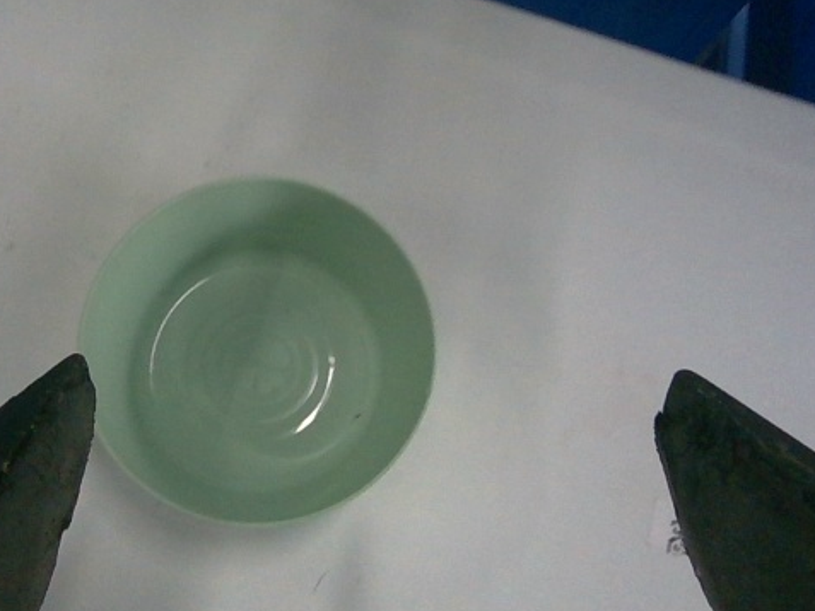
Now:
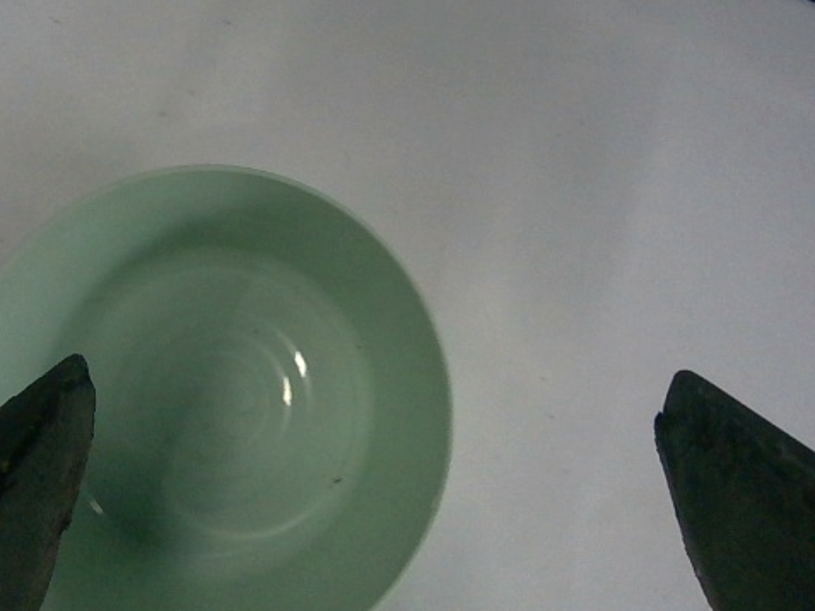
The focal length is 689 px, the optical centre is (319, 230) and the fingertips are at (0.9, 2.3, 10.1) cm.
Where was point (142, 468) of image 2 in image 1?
[209, 414]
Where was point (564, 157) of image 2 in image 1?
[514, 181]
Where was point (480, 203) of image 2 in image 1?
[453, 215]
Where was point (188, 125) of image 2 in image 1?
[227, 171]
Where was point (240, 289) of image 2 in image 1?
[273, 280]
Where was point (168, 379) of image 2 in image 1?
[224, 349]
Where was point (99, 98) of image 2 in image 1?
[160, 155]
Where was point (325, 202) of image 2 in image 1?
[336, 203]
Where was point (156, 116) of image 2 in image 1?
[202, 166]
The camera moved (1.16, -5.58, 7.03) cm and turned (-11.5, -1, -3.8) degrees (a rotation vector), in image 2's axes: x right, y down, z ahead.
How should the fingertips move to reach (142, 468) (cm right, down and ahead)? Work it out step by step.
Match in image 1: (209, 414)
Lens distortion: small
Without the rotation = (209, 414) rotated by (11.5, 1, 3.8) degrees = (218, 264)
Parallax in y = 264 - 468 = -204 px
Pixels from centre = 264 - 230 = 34 px
Depth = (focal length · move down - pixels from centre · move ahead) / parallax = (689 · (-5.58) - 34 · 7.03) / (-204) = (-3844.62 - 239.02) / (-204) = -4083.64 / (-204) = 20.0 cm
Right of the camera = (x - centre x) · depth / focal length = (142 - 319) · 20.0 / 689 = -5.1 cm
Down from the camera = (y - centre y) · depth / focal length = (468 - 230) · 20.0 / 689 = 6.9 cm
Offset = (right, down, depth) - fingertips = (-5.1, 6.9, 20.0) - (0.9, 2.3, 10.1) = (-6.0, 4.6, 9.9) cm
Between the fingers? no
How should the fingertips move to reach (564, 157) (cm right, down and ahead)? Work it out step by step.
Match in image 1: (514, 181)
Lens distortion: small
Without the rotation = (514, 181) rotated by (11.5, 1, 3.8) degrees = (542, 52)
Parallax in y = 52 - 157 = -105 px
Pixels from centre = 52 - 230 = -178 px
Depth = (focal length · move down - pixels from centre · move ahead) / parallax = (689 · (-5.58) - (-178) · 7.03) / (-105) = (-3844.62 - (-1251.34)) / (-105) = -2593.28 / (-105) = 24.7 cm
Right of the camera = (x - centre x) · depth / focal length = (564 - 319) · 24.7 / 689 = 8.8 cm
Down from the camera = (y - centre y) · depth / focal length = (157 - 230) · 24.7 / 689 = -2.6 cm
Offset = (right, down, depth) - fingertips = (8.8, -2.6, 24.7) - (0.9, 2.3, 10.1) = (7.9, -4.9, 14.6) cm
Between the fingers? no
